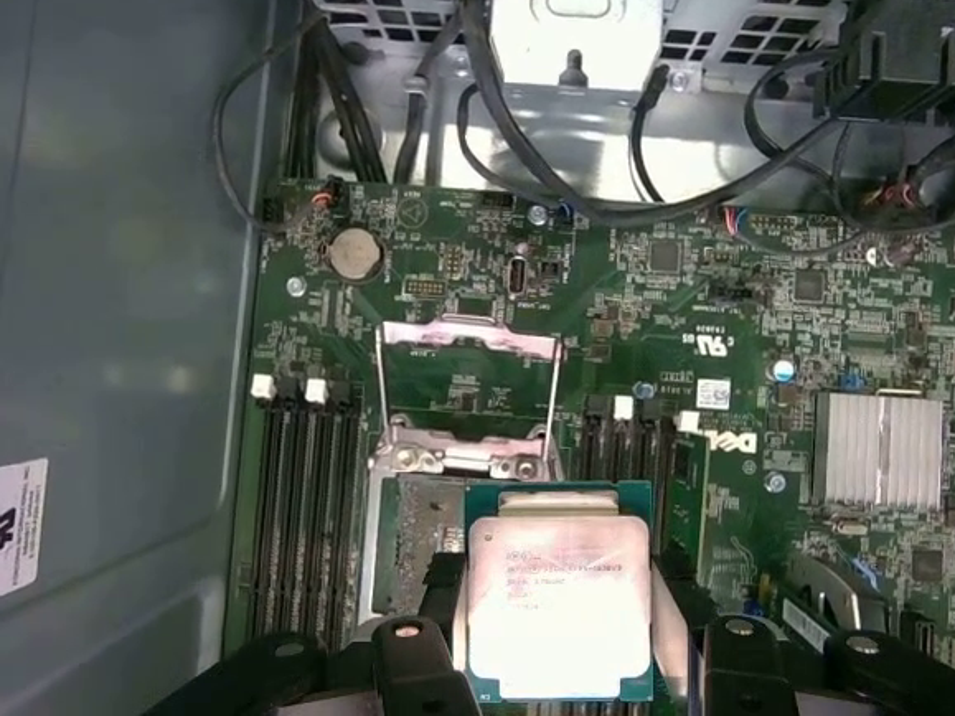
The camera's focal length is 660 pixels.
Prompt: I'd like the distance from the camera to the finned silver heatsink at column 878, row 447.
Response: That's 25cm.

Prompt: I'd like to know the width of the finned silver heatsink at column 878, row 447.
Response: The finned silver heatsink at column 878, row 447: about 5cm.

